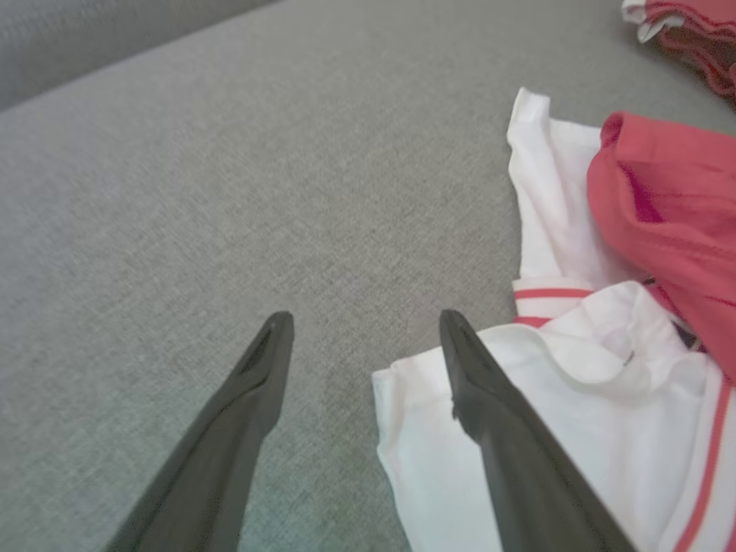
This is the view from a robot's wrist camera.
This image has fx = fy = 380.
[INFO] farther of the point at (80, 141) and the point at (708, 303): The point at (80, 141)
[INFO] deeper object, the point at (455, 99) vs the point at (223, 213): The point at (455, 99)
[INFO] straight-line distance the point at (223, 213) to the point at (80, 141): 8 centimetres
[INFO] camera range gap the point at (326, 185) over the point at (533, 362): 5 centimetres
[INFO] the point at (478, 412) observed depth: 8 centimetres
